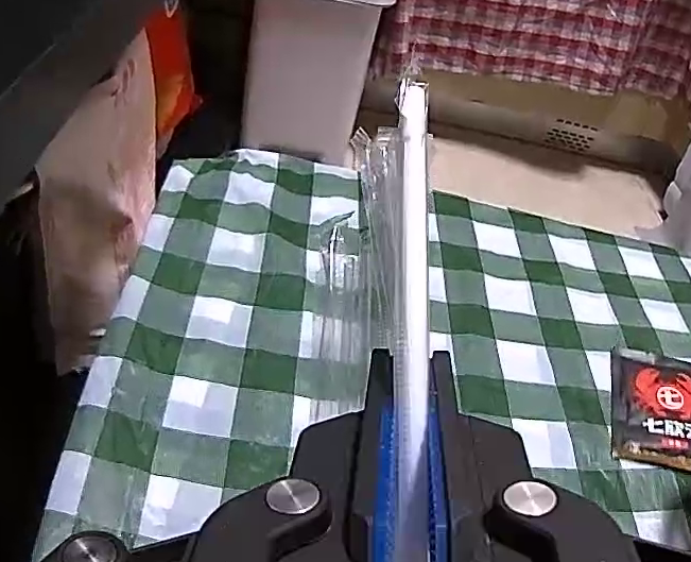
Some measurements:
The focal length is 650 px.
The photo places the point at (315, 338) at a depth of 35.5 cm.
Between the point at (377, 71) and the point at (490, 301), the nearer to the camera turns out to be the point at (490, 301).
Measured from the camera, the point at (316, 153) is 95.9 cm away.
The scene depth at the point at (38, 323) is 50.1 cm.
The camera sees the point at (557, 159) at a depth of 124.8 cm.
